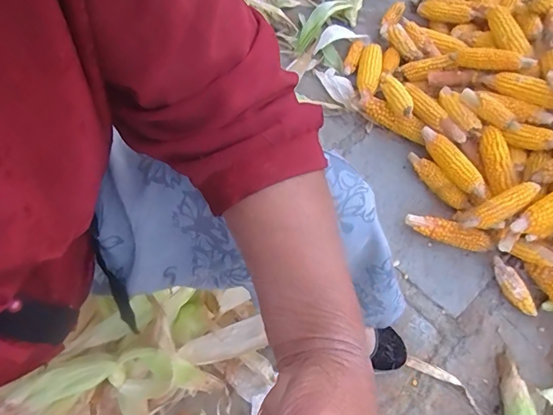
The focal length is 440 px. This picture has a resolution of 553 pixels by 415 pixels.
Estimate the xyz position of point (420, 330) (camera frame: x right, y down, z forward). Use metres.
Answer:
(0.252, 0.216, 0.779)

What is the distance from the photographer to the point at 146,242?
406 millimetres

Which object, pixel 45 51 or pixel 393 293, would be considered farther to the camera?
pixel 393 293

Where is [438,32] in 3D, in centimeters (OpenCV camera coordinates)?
(37.4, -40.5, 102.4)

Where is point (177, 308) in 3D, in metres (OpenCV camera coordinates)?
(-0.145, 0.148, 0.639)

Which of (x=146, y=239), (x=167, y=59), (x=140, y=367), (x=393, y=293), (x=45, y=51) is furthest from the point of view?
(x=140, y=367)

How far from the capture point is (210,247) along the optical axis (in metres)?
0.390

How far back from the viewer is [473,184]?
2.768ft

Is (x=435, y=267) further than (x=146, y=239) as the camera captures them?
Yes

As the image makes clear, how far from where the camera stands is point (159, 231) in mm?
397

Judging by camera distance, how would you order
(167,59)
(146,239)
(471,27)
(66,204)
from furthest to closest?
(471,27)
(146,239)
(66,204)
(167,59)

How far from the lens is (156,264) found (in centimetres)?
43.0

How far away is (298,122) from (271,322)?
13.3 cm

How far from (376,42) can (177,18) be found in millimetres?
918

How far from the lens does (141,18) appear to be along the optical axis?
21.7 cm

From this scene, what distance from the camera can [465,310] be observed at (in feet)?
2.600

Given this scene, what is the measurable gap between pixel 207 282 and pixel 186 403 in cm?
32.2

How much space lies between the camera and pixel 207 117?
0.966 feet

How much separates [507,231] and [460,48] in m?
0.414

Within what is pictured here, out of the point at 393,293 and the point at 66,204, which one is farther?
the point at 393,293

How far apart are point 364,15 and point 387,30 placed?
0.281ft

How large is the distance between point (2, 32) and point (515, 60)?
93.6cm

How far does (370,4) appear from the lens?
3.641 feet
